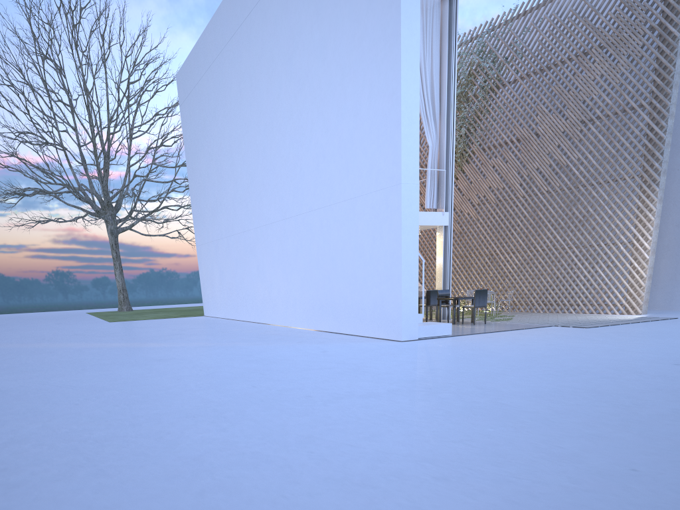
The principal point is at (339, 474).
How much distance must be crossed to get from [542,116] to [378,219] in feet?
14.2

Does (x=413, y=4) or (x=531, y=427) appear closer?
(x=531, y=427)

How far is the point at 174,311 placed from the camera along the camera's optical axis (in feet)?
48.0

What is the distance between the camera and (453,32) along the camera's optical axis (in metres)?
6.66

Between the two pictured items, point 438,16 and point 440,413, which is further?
point 438,16

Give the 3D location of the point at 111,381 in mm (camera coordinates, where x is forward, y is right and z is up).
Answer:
(3762, -1575, 642)

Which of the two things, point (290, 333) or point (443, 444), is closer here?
point (443, 444)

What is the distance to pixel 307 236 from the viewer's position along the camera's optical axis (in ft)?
22.0

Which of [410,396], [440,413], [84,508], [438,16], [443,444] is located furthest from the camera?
[438,16]

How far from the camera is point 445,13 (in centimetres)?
660

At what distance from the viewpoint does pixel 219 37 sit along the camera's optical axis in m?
8.03

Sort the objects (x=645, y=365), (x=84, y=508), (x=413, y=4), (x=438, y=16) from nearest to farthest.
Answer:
(x=84, y=508)
(x=645, y=365)
(x=413, y=4)
(x=438, y=16)

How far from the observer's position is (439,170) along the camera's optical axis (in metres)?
7.22

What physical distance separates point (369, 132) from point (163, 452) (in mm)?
4519

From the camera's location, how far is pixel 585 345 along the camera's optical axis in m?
4.52

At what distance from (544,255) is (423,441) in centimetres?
740

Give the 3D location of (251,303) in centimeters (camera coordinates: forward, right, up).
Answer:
(897, -146, 282)

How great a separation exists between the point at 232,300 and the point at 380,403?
7.89 m

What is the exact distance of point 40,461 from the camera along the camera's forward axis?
2025 mm

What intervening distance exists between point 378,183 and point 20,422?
4045 millimetres

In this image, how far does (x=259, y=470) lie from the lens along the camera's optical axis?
1826 millimetres

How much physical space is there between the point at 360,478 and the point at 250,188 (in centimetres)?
775

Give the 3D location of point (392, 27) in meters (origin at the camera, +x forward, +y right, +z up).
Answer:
(4.59, 0.44, 3.76)
